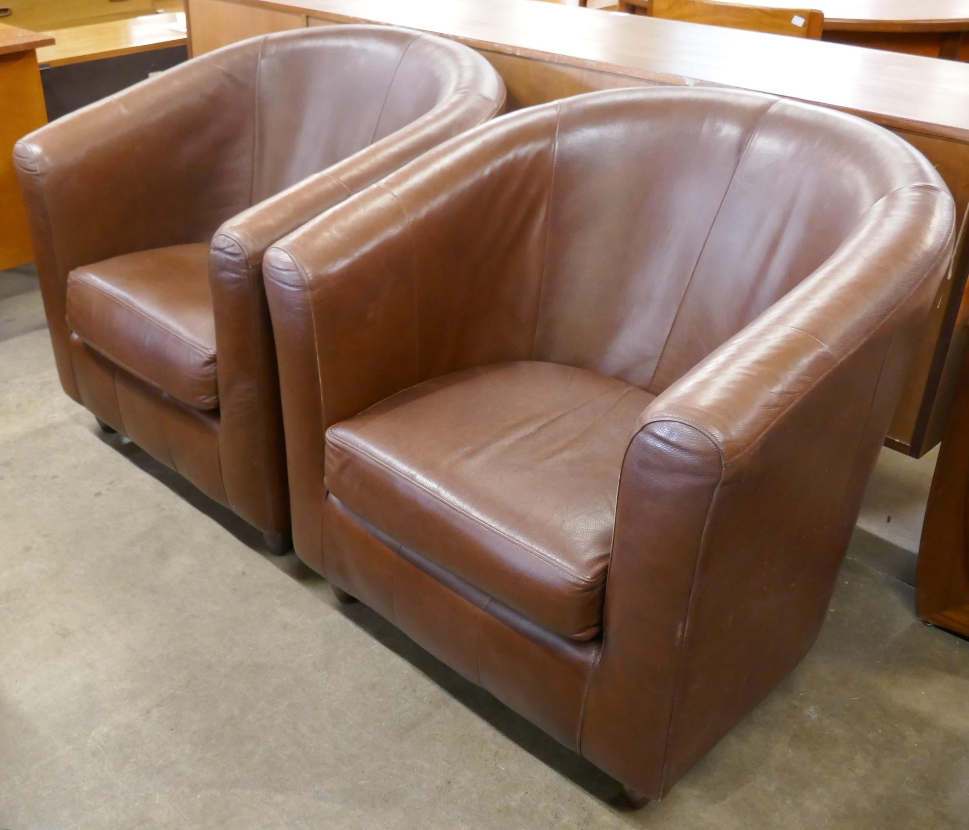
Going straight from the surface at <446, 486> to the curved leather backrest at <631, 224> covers 0.60m.
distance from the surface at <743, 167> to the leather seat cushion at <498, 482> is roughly 0.66m
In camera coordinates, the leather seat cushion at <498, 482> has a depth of 2.18m.
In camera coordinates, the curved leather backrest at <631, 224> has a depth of 2.49m.
